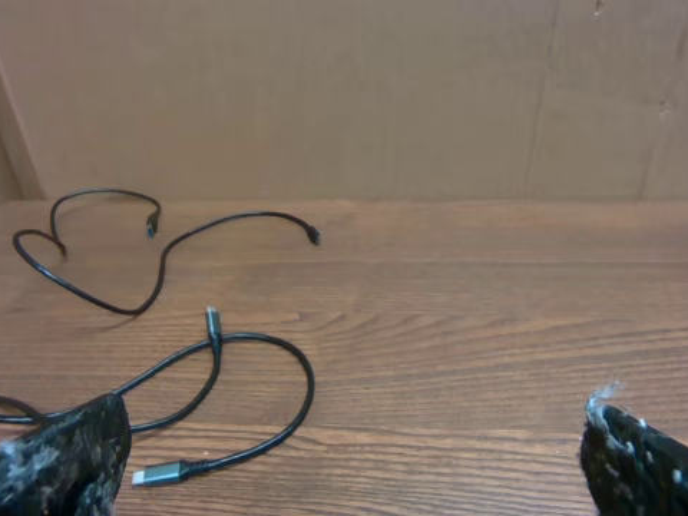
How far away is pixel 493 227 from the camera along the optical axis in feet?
1.751

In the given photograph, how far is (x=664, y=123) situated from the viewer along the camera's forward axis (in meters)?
0.540

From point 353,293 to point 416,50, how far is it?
0.299 meters

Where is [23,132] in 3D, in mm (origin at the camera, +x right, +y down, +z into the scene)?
(-430, -169, 639)

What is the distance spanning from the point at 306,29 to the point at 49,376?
17.02 inches

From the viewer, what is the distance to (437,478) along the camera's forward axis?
0.263m

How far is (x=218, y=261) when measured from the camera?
1.629 feet

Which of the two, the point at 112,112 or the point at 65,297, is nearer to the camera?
the point at 65,297

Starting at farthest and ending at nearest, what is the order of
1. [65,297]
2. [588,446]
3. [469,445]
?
[65,297], [469,445], [588,446]

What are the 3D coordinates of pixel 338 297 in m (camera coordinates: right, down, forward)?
(-0.004, 0.036, 0.428)

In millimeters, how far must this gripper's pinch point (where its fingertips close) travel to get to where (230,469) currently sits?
216

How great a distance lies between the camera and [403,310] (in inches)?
15.94

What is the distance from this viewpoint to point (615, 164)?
56.9 centimetres

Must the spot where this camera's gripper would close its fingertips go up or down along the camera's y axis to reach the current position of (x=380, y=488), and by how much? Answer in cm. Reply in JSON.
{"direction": "down", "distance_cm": 9.6}

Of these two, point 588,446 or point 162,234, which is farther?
point 162,234

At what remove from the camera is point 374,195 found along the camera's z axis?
625 mm

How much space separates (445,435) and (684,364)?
0.191 m

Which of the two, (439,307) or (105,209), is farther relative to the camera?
(105,209)

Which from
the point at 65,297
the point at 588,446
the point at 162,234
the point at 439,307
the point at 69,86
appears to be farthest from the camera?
the point at 69,86

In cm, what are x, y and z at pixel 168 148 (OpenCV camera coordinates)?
(-23.2, -14.5, 62.5)

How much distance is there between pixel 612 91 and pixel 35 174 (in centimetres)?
76.7

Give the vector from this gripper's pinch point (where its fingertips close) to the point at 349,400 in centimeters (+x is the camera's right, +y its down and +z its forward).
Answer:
(0.1, 6.4, 22.4)

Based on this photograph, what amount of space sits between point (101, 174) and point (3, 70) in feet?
0.533

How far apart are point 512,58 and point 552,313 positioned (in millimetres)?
308

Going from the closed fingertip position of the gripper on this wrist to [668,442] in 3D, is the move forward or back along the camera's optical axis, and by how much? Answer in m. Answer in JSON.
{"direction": "back", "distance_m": 0.023}

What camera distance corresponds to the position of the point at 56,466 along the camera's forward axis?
0.245ft

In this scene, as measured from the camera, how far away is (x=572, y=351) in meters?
0.347
